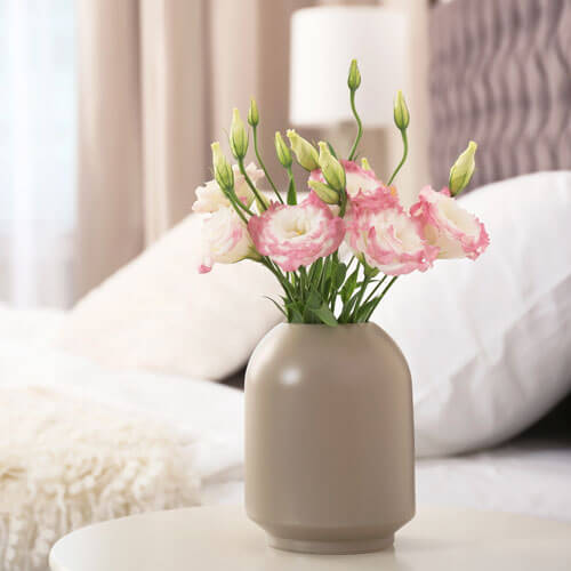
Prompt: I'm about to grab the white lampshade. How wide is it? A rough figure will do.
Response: 30 cm.

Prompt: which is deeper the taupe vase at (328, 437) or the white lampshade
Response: The white lampshade.

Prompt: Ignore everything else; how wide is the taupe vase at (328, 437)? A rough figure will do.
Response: 13 cm.

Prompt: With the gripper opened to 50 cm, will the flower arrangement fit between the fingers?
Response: Yes.

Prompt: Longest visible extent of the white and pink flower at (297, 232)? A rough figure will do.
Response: 7 cm.

